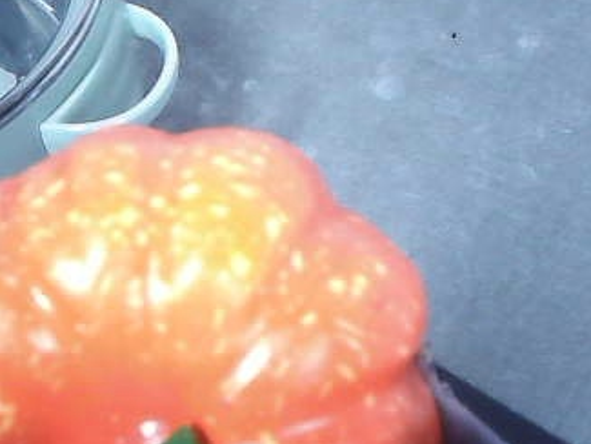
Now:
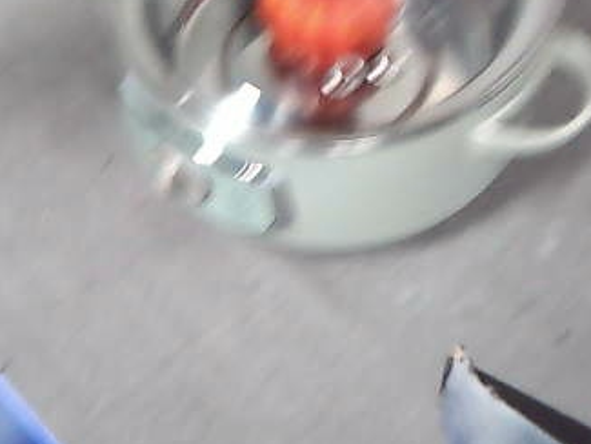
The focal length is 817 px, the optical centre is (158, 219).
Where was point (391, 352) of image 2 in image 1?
hidden
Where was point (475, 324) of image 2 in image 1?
hidden
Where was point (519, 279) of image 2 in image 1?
hidden
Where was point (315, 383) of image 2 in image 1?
out of view
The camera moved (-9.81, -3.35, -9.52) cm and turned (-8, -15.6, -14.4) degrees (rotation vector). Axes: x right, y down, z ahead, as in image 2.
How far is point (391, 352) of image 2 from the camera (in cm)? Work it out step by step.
Match in image 1: hidden, so can't triangulate
Depth by eye ~ 47.8 cm
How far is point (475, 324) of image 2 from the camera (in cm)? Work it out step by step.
Match in image 1: hidden, so can't triangulate
Depth by eye ~ 47.5 cm
